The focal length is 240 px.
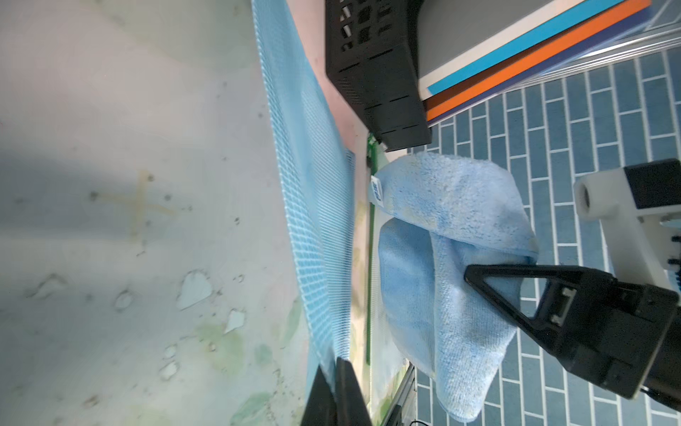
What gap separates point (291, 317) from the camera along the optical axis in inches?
7.96

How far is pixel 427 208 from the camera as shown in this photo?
231mm

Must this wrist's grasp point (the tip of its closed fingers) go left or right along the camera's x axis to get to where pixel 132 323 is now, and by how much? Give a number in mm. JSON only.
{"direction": "left", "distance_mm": 89}

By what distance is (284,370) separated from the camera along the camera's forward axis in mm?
194

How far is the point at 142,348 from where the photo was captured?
0.109 meters

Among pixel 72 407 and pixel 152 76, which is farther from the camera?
pixel 152 76

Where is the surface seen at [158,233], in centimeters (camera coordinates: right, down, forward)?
(-8.5, 0.2, 11.6)

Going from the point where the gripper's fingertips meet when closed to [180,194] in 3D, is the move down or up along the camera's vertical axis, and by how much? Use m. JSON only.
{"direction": "up", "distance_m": 0.067}

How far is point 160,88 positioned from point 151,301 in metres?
0.097

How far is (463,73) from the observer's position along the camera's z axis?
29.9 centimetres

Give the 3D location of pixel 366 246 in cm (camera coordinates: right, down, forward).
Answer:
(5.0, 2.6, 36.0)

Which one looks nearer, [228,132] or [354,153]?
[228,132]

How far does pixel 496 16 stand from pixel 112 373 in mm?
403

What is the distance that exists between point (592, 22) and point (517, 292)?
259mm

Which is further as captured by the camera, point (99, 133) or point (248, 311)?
point (248, 311)

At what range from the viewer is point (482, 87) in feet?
1.039

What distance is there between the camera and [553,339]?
0.181 m

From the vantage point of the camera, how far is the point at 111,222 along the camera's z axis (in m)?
0.101

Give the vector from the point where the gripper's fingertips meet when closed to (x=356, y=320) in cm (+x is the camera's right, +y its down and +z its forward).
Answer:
(3.2, 6.6, 22.7)

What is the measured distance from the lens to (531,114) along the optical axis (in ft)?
2.006

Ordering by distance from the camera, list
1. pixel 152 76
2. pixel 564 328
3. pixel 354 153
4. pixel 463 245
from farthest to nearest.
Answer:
pixel 354 153 → pixel 463 245 → pixel 564 328 → pixel 152 76

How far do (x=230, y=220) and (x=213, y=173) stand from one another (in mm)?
29

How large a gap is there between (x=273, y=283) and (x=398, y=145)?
0.362 meters

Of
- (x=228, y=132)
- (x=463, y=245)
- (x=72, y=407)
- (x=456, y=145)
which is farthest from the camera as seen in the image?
(x=456, y=145)

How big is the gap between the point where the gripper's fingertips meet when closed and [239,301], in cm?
8.7

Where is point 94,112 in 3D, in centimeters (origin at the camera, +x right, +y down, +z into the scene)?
(-9.6, -4.4, 9.7)

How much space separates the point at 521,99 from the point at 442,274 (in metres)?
0.657
